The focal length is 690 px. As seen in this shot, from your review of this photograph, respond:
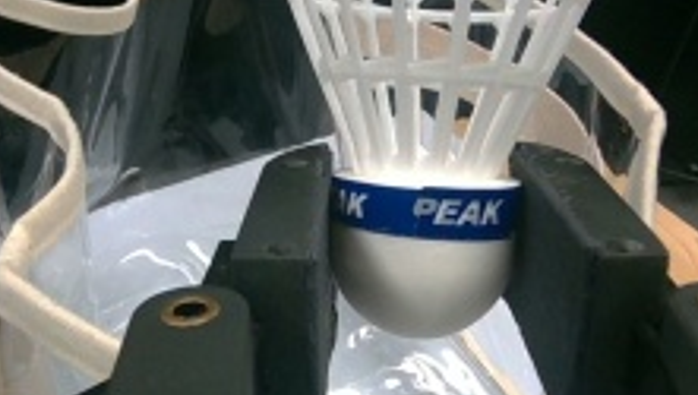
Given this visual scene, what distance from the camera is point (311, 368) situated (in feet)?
0.262

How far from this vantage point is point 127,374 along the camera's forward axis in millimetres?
64

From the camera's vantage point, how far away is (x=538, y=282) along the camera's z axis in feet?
0.304

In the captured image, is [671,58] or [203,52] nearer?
[203,52]

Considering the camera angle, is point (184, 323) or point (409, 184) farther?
point (409, 184)

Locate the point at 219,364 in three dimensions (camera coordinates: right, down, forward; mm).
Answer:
(-12, 16, 66)

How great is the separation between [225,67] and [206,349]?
0.318 m

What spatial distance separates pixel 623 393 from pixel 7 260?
11.4 centimetres

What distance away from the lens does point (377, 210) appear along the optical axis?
96 mm

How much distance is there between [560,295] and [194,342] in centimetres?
4.5

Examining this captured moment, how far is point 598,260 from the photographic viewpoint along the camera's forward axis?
7.6 cm

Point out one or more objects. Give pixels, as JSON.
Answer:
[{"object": "white plastic shuttlecock", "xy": [421, 77]}]

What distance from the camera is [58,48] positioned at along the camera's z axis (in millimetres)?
290

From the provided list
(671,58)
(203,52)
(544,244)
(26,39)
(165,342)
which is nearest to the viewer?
(165,342)

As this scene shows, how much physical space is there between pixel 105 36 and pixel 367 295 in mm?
234

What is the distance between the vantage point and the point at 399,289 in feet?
0.319

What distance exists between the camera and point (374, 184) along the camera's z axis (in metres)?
0.095

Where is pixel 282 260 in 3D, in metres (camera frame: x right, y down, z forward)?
(-0.007, 0.007, 0.077)
